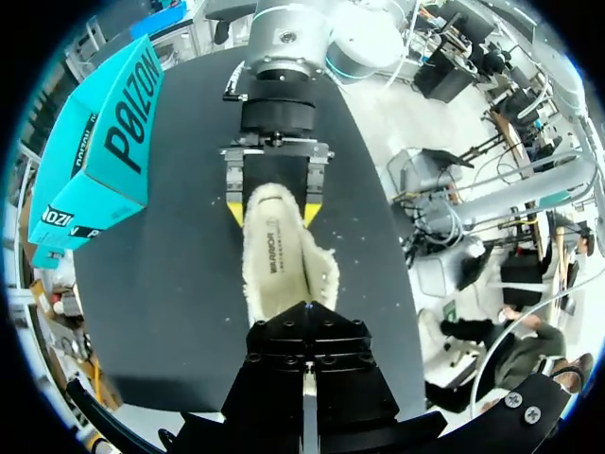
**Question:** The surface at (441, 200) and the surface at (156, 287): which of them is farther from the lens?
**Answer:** The surface at (441, 200)

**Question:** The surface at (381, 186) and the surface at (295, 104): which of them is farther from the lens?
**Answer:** The surface at (381, 186)

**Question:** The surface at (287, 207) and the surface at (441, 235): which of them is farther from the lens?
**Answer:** The surface at (441, 235)

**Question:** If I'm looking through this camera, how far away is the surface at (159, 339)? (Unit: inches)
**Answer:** About 8.5 inches

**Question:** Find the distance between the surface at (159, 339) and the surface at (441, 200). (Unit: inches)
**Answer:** About 44.5 inches

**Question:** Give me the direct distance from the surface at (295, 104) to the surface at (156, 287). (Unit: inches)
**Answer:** About 12.2 inches

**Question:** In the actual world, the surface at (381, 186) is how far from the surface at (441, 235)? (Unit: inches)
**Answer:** About 32.4 inches

